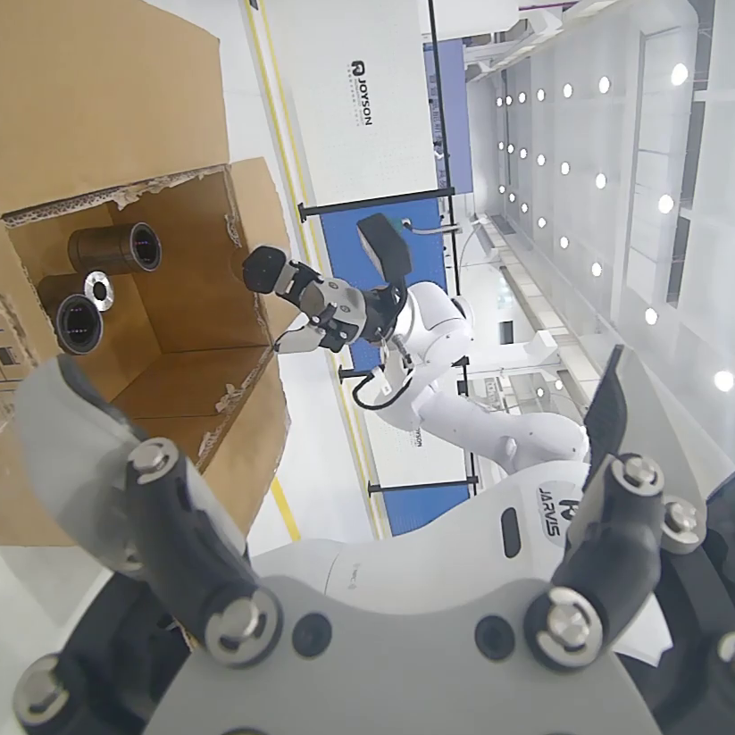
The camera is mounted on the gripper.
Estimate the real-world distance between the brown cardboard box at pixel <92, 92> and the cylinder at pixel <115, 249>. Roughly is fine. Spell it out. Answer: twenty centimetres
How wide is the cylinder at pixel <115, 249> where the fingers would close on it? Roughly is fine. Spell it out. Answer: five centimetres
